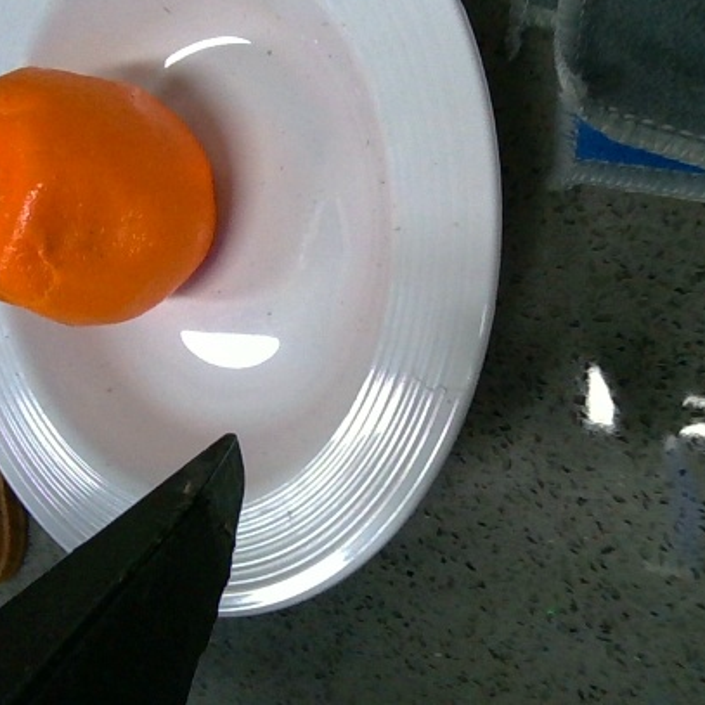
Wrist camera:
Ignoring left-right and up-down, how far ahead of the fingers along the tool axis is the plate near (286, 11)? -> 12.0 cm
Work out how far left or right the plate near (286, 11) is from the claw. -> Left: 5.3 cm
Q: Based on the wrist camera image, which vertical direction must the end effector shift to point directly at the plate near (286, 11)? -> Up
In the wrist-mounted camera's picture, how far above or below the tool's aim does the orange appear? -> Up: 0.9 cm
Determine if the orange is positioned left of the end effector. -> Yes
